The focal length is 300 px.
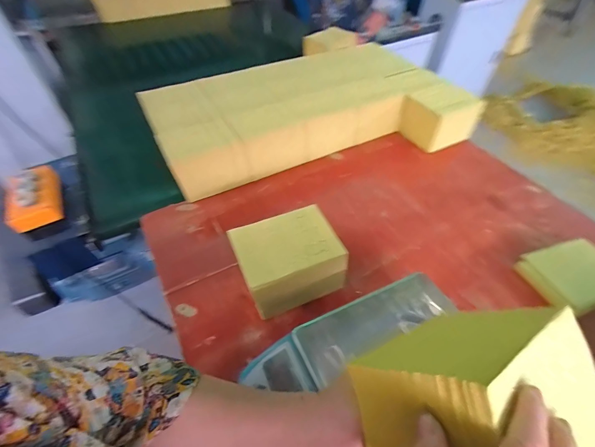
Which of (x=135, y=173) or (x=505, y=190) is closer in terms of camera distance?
(x=505, y=190)

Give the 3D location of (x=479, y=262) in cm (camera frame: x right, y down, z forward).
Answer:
(37.2, 8.1, 61.7)

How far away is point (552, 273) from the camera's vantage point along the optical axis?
558 mm

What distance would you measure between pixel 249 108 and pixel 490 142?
2.20 meters

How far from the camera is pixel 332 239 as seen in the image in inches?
19.30

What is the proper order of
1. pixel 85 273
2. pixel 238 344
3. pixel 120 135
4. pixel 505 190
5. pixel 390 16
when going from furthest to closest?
pixel 390 16, pixel 85 273, pixel 120 135, pixel 505 190, pixel 238 344

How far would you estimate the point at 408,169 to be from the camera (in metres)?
0.79

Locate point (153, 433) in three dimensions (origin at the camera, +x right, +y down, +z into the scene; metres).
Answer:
(-0.131, 0.190, 0.274)

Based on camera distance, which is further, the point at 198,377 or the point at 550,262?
the point at 550,262

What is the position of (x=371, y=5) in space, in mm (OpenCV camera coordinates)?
(314, -923, 1281)

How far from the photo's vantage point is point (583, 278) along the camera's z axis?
54.3 cm

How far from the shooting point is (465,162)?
808 millimetres

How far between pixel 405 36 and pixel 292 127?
1636mm

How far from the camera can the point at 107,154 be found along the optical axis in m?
1.03

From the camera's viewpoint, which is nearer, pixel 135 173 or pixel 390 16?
pixel 135 173

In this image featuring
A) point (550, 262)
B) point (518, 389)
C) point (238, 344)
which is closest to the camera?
point (518, 389)

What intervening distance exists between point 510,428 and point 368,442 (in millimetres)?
121

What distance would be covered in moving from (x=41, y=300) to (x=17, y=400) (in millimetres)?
1255

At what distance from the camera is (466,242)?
2.133ft

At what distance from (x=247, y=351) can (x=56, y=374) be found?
289 mm

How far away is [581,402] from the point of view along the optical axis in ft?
0.81

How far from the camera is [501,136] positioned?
7.484ft

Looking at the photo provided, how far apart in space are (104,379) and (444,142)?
2.937 feet
